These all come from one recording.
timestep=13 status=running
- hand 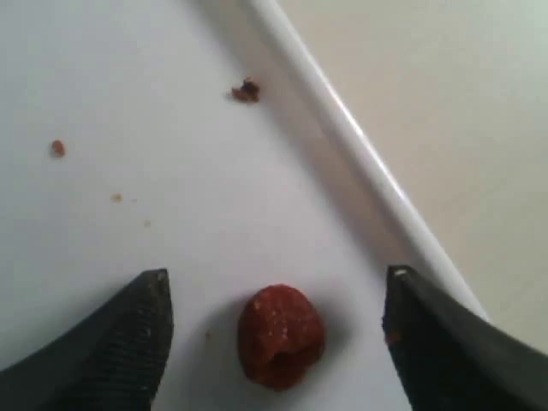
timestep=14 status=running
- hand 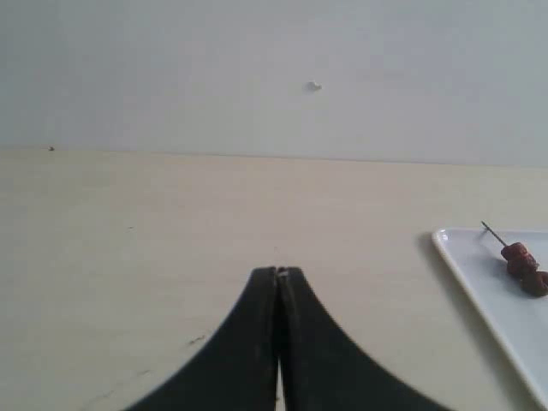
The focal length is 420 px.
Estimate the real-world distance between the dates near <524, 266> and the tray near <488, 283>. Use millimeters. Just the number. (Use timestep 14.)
44

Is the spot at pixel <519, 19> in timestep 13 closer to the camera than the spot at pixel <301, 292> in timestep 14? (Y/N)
N

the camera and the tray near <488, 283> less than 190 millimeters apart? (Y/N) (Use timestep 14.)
N

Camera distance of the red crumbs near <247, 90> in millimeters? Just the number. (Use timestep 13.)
130

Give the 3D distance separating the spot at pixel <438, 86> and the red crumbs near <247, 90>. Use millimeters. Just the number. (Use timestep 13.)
64

